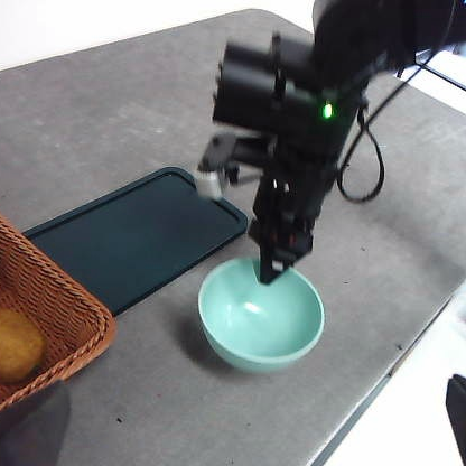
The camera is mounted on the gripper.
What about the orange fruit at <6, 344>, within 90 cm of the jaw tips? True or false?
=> true
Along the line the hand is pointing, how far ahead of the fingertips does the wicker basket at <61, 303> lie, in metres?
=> Looks like 0.352 m.
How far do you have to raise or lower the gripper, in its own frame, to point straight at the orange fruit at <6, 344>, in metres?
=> Move the gripper 0.148 m down.
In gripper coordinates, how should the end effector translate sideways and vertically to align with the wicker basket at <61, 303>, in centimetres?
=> You'd move 19.7 cm left and 13.5 cm down.
